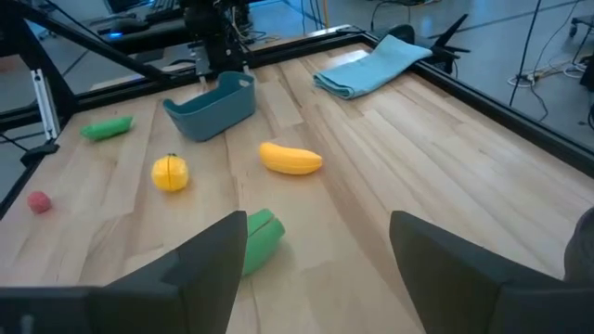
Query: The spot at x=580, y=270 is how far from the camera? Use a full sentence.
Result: Looking through the camera, the spot at x=580, y=270 is about 7.0 inches away.
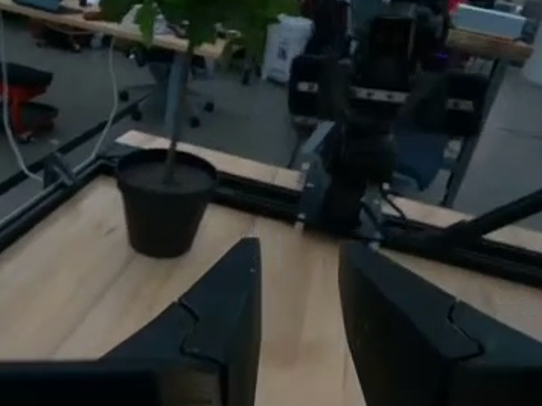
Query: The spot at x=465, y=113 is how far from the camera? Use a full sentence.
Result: Looking through the camera, the spot at x=465, y=113 is about 18.7 inches away.
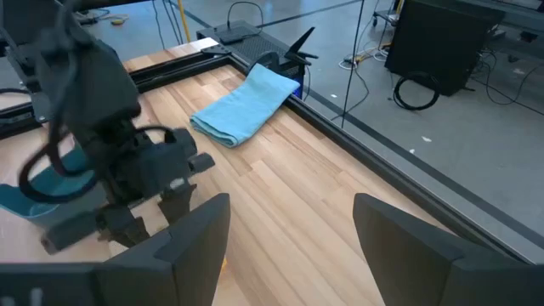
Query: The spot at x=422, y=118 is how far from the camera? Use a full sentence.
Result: Looking through the camera, the spot at x=422, y=118 is about 75.4 inches away.
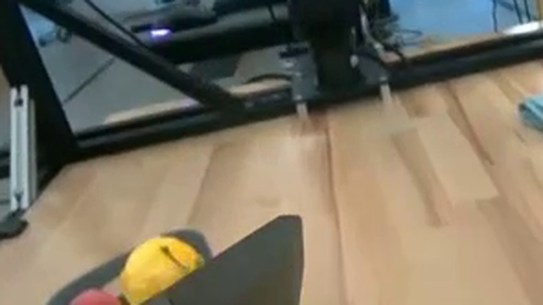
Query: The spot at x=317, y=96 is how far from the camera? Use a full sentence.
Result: Looking through the camera, the spot at x=317, y=96 is about 29.5 inches away.
